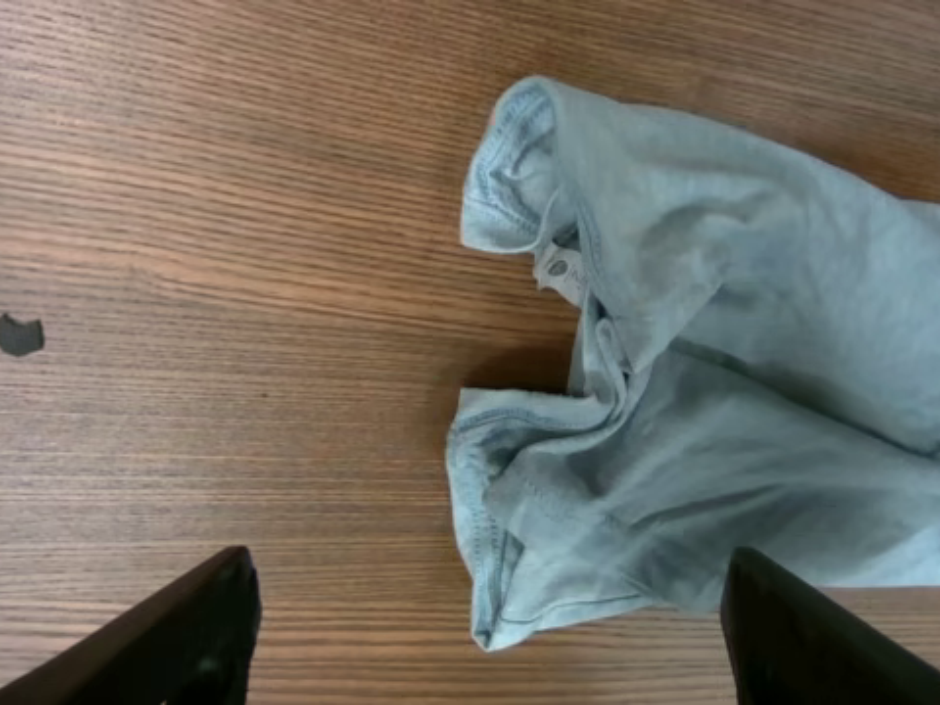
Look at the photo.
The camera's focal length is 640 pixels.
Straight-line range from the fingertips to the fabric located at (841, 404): 0.222 meters.
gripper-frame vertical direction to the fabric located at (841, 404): Down.
